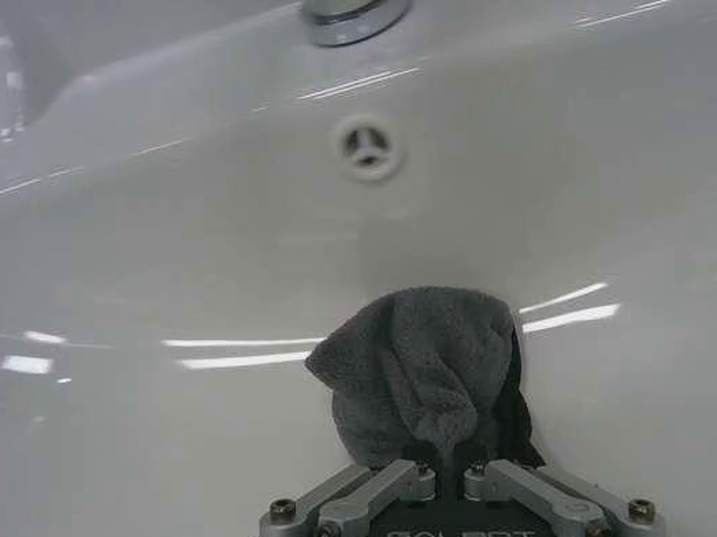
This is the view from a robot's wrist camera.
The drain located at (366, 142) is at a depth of 22.1 cm.
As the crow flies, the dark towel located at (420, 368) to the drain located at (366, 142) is 9.6 cm.
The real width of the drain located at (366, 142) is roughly 2.6 cm.
